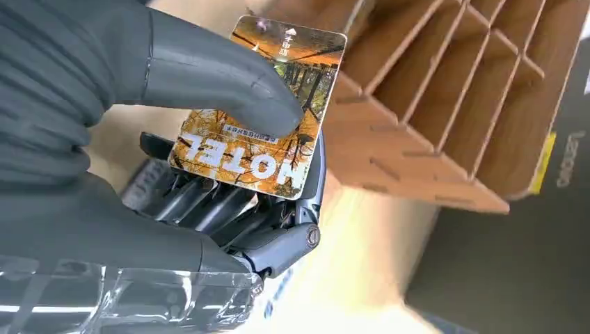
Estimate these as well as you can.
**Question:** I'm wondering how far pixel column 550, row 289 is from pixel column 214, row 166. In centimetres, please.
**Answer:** approx 27.5 centimeters

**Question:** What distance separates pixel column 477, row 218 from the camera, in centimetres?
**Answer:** Its depth is about 32.9 centimeters.

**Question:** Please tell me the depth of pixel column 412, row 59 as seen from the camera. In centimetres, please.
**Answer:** The depth is 19.3 centimeters.

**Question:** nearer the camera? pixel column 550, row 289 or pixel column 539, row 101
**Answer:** Pixel column 539, row 101 is closer to the camera.

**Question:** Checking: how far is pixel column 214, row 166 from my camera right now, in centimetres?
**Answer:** Close to 12.1 centimeters.

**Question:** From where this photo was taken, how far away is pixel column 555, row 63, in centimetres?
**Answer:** It's about 20.9 centimeters away.

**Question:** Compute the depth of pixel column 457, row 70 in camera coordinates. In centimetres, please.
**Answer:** I'd say 19.3 centimeters.

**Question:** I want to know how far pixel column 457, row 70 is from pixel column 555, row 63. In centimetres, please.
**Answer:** It comes to 8.1 centimeters.

